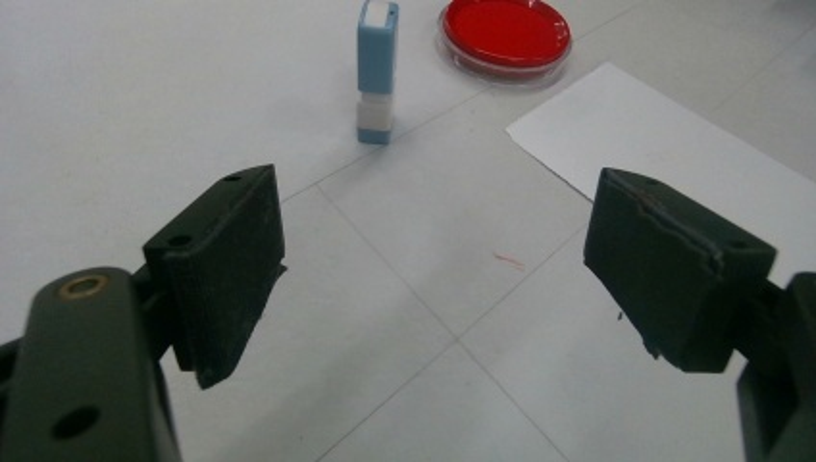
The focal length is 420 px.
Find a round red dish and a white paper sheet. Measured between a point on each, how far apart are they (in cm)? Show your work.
Round red dish: at (510, 33), depth ~ 24.4 cm
White paper sheet: at (611, 124), depth ~ 22.6 cm
Gap in the image plane ~ 7.6 cm
Depth gap = 24.4 - 22.6 = 1.8 cm
Total distance = sqrt(gap in the image plane**2 + depth gap**2) = sqrt(7.6**2 + 1.8**2) = 7.8 cm
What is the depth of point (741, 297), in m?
0.07
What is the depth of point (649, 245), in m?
0.08
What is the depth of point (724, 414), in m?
0.15
